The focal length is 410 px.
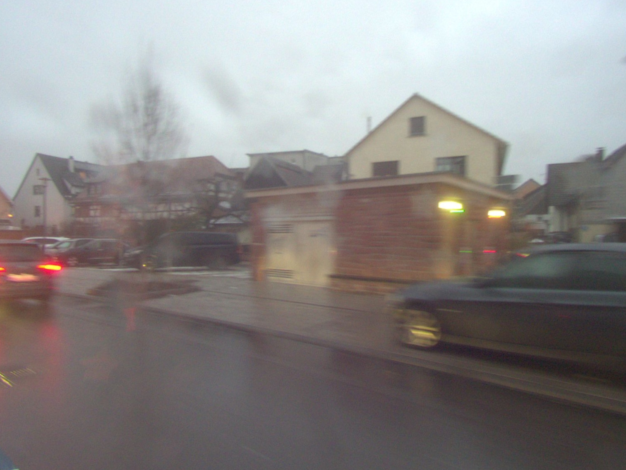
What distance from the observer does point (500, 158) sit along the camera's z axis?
23.0 m

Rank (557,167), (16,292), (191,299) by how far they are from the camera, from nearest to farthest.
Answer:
(16,292) < (191,299) < (557,167)

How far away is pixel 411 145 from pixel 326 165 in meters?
28.1

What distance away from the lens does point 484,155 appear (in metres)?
23.2

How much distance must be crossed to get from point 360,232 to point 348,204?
0.84m

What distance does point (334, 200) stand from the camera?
1171cm

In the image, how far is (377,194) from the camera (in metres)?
11.1

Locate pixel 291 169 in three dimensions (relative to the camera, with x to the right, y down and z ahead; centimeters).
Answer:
(-219, -640, 4160)

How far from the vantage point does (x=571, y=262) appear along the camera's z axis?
175 inches

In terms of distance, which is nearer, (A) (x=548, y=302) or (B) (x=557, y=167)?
(A) (x=548, y=302)

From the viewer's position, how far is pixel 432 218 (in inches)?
391

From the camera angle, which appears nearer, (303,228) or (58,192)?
(303,228)

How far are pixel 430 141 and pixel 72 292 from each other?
20.7 m

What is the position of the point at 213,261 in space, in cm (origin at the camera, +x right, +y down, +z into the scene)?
(-479, 122, 1978)

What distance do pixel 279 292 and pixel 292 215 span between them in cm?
288

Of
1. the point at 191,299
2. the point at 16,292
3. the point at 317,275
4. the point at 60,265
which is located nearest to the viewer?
the point at 16,292

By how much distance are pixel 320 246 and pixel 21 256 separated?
7.39 meters

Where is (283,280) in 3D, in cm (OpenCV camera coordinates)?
(-94, 142, 1332)

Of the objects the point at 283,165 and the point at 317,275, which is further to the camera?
the point at 283,165

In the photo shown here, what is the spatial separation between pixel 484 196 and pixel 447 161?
603 inches

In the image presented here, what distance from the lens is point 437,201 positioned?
387 inches

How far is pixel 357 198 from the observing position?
1125cm

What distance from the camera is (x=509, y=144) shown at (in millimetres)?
22423
